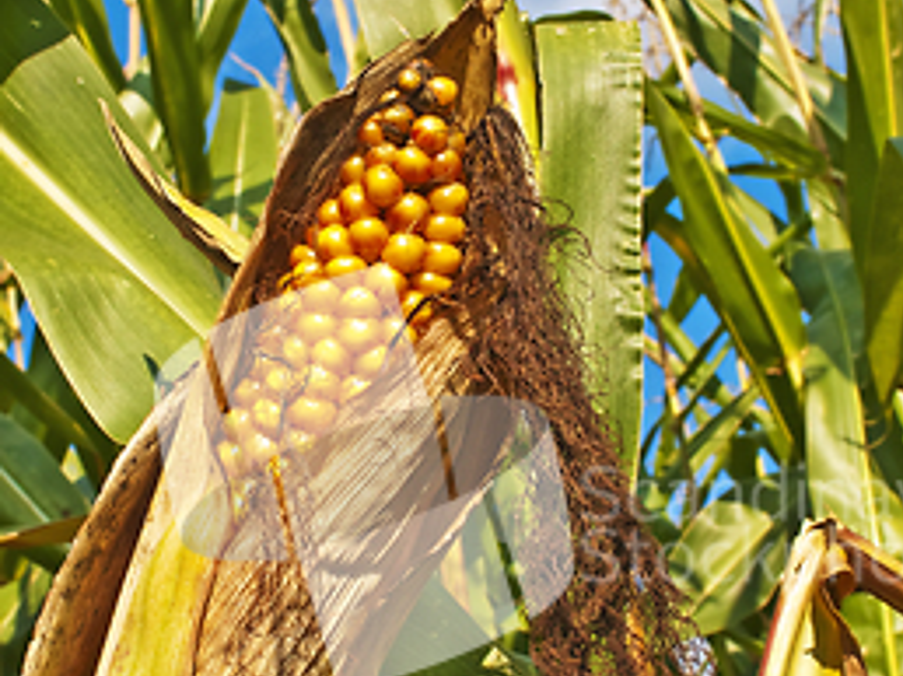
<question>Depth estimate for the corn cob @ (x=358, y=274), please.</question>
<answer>About 281 millimeters.</answer>
